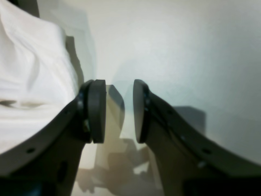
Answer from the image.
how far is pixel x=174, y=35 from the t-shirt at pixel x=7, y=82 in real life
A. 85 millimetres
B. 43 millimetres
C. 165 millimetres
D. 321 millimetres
C. 165 millimetres
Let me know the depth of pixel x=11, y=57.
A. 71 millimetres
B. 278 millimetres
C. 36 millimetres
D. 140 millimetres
D. 140 millimetres
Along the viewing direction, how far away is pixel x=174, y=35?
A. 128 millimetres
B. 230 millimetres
A. 128 millimetres
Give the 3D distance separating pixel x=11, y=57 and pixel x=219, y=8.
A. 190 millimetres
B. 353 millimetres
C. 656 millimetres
A. 190 millimetres
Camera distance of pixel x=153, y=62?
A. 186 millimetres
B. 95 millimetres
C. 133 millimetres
C. 133 millimetres
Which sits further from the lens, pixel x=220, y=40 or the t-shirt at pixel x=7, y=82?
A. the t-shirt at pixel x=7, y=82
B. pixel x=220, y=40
A. the t-shirt at pixel x=7, y=82
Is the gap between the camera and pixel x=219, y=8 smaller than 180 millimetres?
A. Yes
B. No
A. Yes
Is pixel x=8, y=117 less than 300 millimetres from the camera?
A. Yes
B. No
A. Yes
